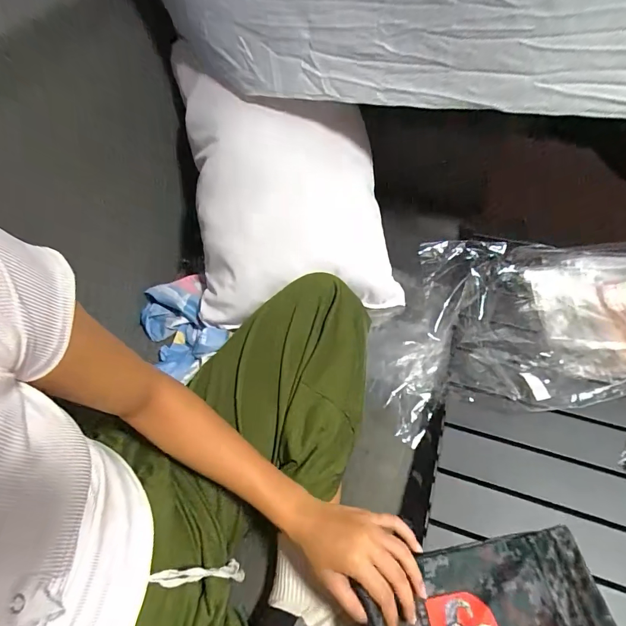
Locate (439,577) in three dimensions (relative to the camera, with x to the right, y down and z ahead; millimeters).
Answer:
(132, 275, 398)

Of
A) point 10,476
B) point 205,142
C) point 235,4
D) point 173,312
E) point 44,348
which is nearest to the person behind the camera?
point 10,476

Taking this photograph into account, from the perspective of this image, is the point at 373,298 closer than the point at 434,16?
No

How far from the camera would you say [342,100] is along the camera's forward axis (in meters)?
0.52

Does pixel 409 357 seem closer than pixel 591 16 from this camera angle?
No

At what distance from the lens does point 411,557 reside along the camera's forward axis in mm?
376

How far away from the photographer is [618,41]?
41.9cm

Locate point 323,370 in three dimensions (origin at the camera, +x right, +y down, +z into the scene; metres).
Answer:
(0.013, 0.071, 0.469)

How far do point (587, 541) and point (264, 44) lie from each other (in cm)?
70.7

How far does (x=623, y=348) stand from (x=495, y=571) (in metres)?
0.34

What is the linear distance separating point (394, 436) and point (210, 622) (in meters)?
0.29

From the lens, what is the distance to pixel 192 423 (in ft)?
1.28

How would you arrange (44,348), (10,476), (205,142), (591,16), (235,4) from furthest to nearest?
(205,142) → (235,4) → (591,16) → (44,348) → (10,476)

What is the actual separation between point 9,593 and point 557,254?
71.5cm

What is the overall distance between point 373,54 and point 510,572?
2.021 ft

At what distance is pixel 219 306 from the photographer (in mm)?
585

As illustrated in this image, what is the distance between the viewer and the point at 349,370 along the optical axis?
0.49 meters

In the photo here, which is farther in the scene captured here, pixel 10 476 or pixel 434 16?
pixel 434 16

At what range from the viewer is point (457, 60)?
0.49m

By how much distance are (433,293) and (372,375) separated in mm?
166

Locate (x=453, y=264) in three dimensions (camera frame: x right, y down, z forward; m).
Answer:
(0.220, -0.076, 0.600)

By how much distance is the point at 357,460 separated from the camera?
0.49m

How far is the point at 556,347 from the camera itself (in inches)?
21.07
